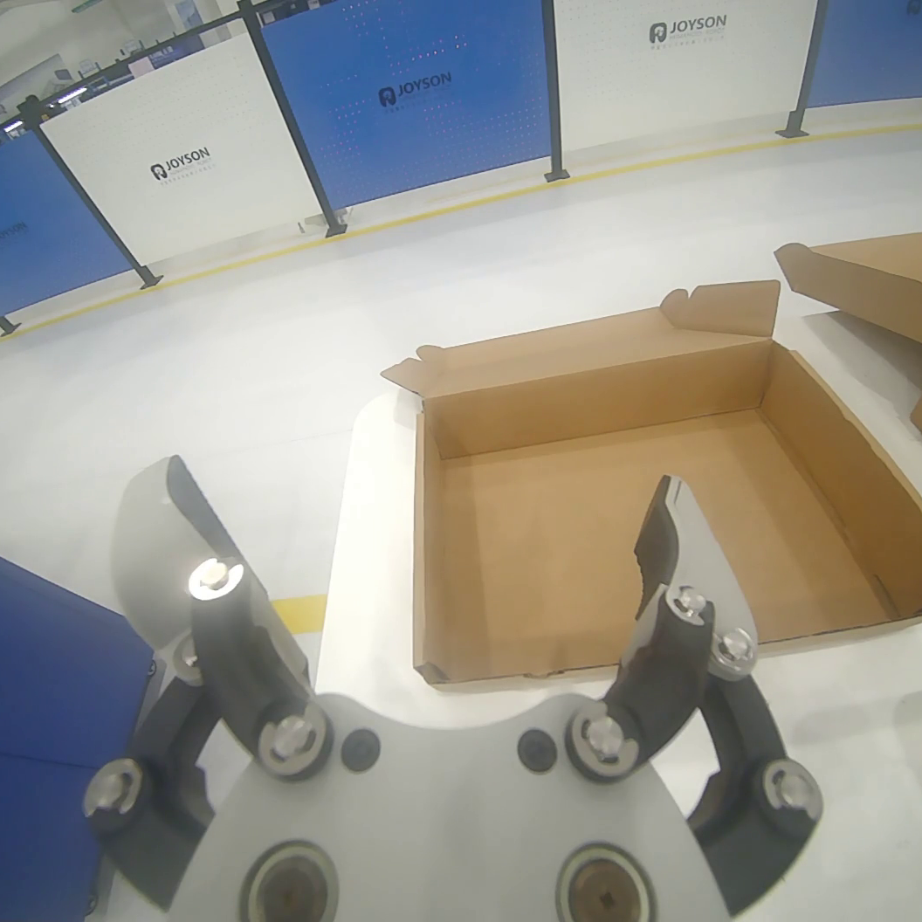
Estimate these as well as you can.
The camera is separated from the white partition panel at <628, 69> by 2.189 m.
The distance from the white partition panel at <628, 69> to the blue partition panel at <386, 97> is 1.366 m.
